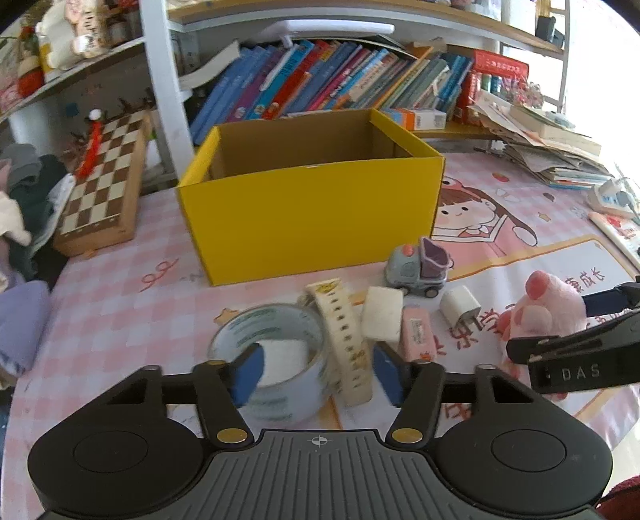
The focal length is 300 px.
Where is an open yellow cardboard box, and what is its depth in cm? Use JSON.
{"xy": [312, 208], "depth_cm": 25.6}
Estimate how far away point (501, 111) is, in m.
0.514
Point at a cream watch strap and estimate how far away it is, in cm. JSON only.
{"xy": [344, 340], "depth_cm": 17.9}
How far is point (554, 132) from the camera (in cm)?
40.3
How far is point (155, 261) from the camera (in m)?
0.338
